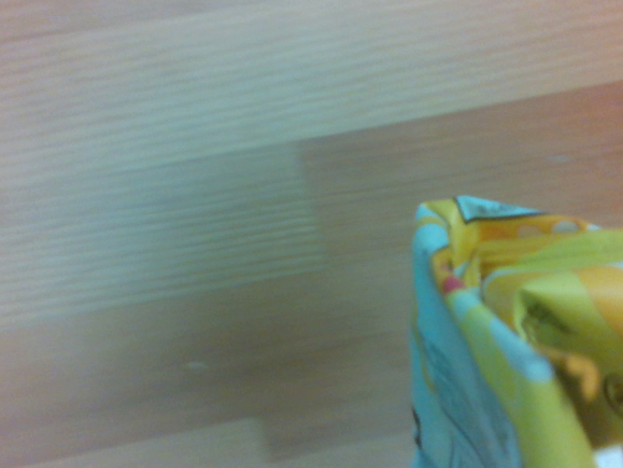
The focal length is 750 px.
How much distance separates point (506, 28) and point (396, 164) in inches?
1.83

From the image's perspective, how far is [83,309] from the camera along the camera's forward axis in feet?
0.61

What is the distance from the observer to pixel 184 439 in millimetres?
191

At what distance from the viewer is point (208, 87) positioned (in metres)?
0.19

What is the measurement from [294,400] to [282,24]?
9.6cm

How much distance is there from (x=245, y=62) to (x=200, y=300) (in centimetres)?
6.1

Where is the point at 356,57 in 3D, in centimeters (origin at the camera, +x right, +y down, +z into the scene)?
(1.2, -4.5, 19.4)

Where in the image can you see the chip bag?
(534, 362)

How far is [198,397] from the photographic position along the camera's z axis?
0.628ft

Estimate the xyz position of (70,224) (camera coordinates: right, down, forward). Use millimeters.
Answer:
(-59, -2, 186)

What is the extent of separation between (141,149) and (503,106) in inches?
3.73

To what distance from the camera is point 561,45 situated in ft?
0.66

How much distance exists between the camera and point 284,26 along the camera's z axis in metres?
0.19

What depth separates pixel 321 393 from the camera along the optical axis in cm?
19.6

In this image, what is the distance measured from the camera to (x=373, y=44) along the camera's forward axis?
0.639ft
